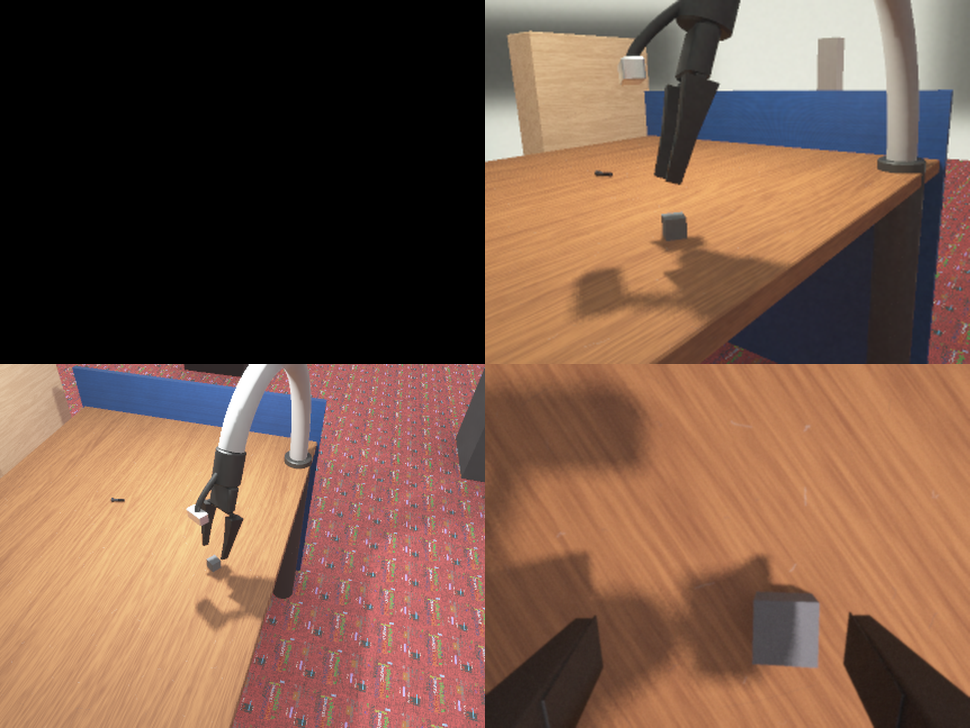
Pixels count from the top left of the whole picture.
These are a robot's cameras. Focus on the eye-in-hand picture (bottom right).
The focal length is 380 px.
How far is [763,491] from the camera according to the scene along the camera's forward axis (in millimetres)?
178

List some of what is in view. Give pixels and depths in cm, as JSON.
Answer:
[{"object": "block", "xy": [785, 630], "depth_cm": 15.3}]

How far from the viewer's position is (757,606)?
0.154m

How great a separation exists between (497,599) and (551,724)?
0.145 m

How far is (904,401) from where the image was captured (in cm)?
17.1

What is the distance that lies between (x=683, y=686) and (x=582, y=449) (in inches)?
4.94

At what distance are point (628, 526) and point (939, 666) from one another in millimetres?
156

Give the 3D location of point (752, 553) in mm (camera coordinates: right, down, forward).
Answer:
(12, 3, 179)

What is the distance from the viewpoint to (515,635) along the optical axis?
0.635ft

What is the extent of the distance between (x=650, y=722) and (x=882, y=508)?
0.149 m

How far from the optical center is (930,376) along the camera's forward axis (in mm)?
169

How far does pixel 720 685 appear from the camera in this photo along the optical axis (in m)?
0.182

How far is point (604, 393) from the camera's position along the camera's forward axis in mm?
186

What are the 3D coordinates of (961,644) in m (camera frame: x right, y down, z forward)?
(0.104, 0.043, 0.170)

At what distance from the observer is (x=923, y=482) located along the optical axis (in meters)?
0.170
